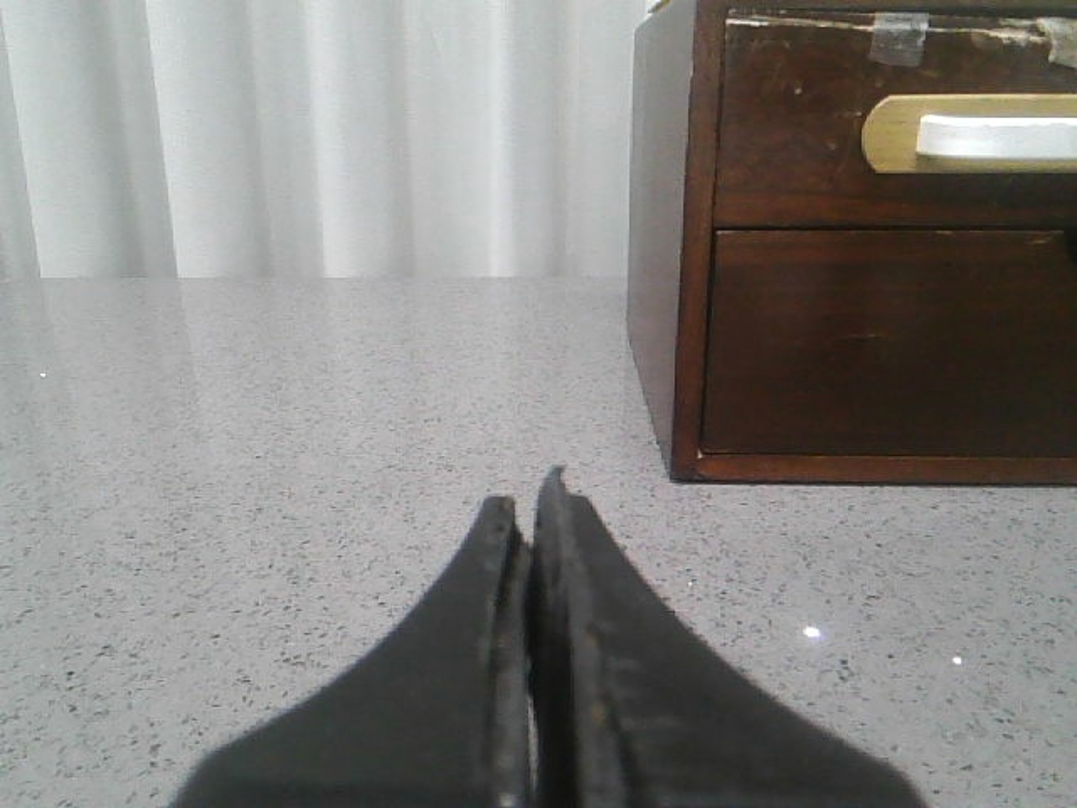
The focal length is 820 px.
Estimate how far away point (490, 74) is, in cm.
72.2
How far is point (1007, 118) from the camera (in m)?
0.29
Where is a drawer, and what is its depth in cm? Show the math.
Position in the image: (902, 344)
Edges: (888, 233), (888, 455)
Span in the image = 455 − 233 = 222 px
Physical span ≈ 9.8 cm
Depth = focal length × physical span ÷ span in the image = 820 × 9.8 ÷ 222 = 36.2 cm
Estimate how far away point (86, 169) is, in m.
0.75
